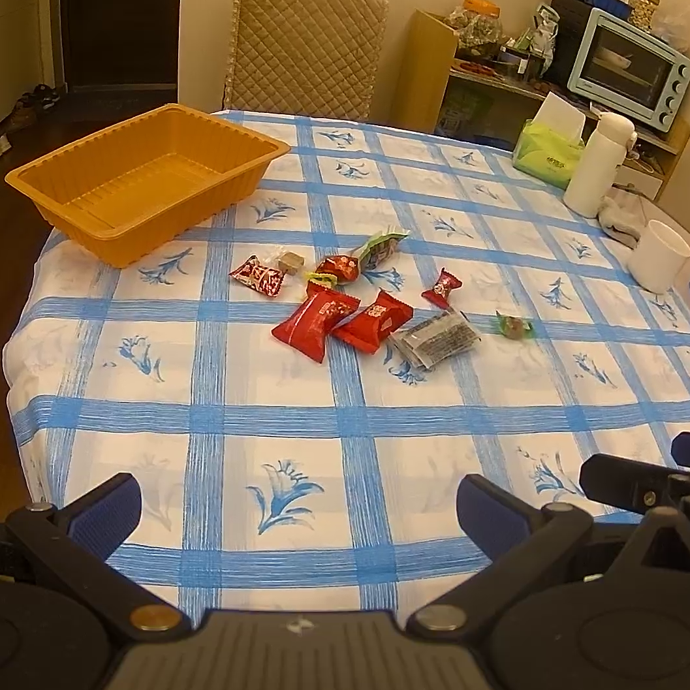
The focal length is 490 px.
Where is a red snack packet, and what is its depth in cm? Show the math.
Pixel: (389, 313)
Edges: (350, 344), (398, 300)
Apparent size = sqrt((398 - 350)**2 + (344 - 300)**2) = 65 px
Physical size ~ 6.0 cm
Distance from the camera = focal length * physical size / apparent size = 490 * 6.0 / 65 = 45.2 cm
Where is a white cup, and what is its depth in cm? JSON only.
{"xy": [661, 254], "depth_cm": 53.5}
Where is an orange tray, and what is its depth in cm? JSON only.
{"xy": [128, 186], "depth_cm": 56.6}
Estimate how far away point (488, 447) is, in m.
0.377
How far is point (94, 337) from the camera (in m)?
0.403
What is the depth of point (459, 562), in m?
0.309
